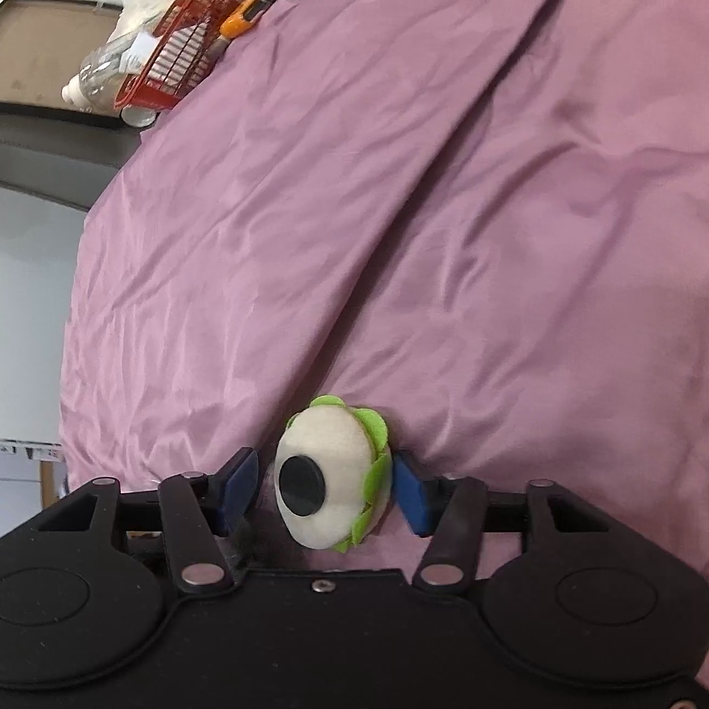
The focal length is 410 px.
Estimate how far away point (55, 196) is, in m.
1.236
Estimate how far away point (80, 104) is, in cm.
47.5
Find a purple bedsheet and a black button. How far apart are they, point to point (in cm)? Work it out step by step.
Purple bedsheet: pixel (519, 271), depth ≈ 13.0 cm
Black button: pixel (301, 481), depth ≈ 14.5 cm
Offset in the image plane ≈ 10.8 cm
Depth offset = 14.5 - 13.0 = 1.5 cm
Distance = √(offset in the image plane² + depth offset²) = √(10.8² + 1.5²) = 10.9 cm
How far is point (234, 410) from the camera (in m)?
0.199
